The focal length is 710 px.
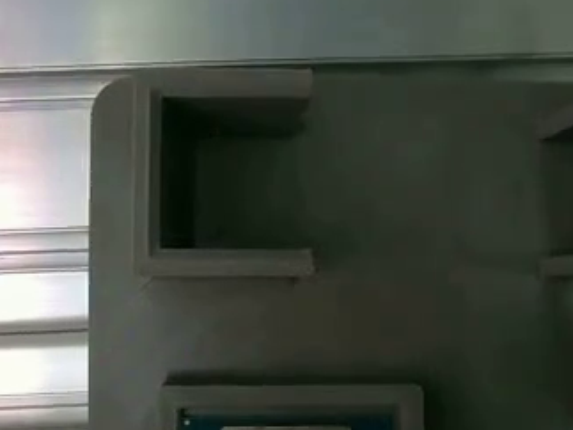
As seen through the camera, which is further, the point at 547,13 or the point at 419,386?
the point at 547,13

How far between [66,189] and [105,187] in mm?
11

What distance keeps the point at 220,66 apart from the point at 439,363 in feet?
0.291

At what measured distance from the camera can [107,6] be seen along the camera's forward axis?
17.2cm

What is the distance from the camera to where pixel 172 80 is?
13.2cm

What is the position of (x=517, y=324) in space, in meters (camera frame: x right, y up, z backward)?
(0.054, -0.026, -0.170)

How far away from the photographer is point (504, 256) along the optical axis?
0.171m

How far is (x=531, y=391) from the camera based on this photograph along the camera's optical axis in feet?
0.555

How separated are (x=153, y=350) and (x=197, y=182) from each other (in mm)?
41

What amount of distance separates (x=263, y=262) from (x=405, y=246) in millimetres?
52

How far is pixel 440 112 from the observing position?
0.565 ft

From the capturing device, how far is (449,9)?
0.592 feet

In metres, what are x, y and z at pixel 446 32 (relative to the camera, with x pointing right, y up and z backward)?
(0.039, 0.045, -0.180)

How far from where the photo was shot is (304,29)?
176 millimetres

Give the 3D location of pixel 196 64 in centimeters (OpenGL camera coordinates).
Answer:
(-2.2, 3.7, -17.3)

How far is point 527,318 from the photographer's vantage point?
170 mm

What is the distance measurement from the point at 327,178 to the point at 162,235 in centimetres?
5.2

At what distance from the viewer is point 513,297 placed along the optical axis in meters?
0.170

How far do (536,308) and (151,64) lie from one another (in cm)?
11.0
